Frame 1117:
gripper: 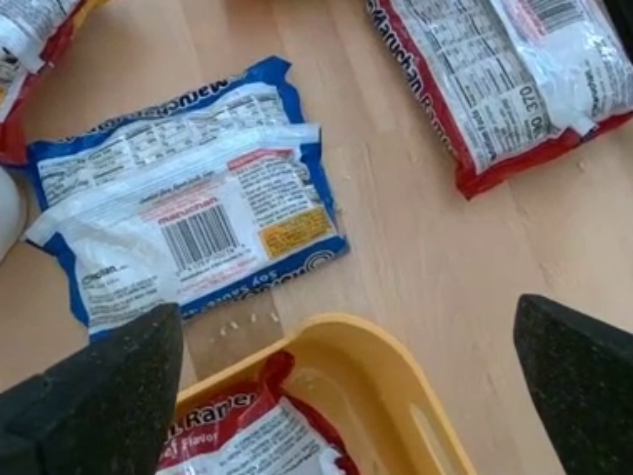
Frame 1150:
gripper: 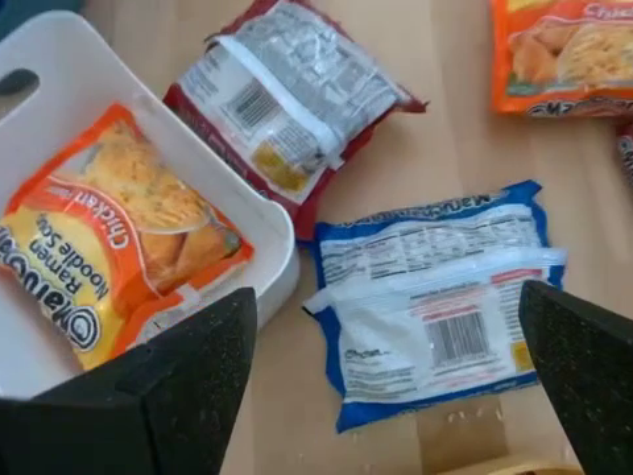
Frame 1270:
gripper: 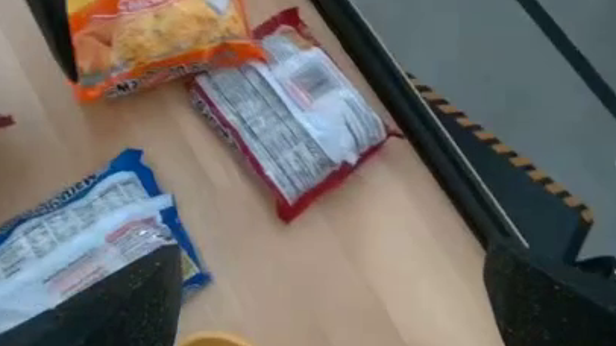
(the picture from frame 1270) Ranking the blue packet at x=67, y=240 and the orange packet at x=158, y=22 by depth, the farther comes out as the orange packet.
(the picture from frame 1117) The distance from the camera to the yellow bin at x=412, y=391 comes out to 208 millimeters.
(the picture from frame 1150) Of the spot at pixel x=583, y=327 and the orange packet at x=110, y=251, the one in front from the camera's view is the spot at pixel x=583, y=327.
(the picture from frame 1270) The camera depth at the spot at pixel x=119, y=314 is 76 millimeters.
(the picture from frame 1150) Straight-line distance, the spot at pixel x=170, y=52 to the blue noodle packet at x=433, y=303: 262 millimeters.
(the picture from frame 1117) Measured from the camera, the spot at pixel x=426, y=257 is 290 millimeters away.
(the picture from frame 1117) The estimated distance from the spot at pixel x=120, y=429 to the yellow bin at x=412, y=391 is 148 millimeters.
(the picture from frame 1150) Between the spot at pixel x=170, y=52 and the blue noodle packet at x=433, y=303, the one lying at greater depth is the spot at pixel x=170, y=52.
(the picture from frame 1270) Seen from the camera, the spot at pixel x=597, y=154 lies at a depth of 1564 millimeters.
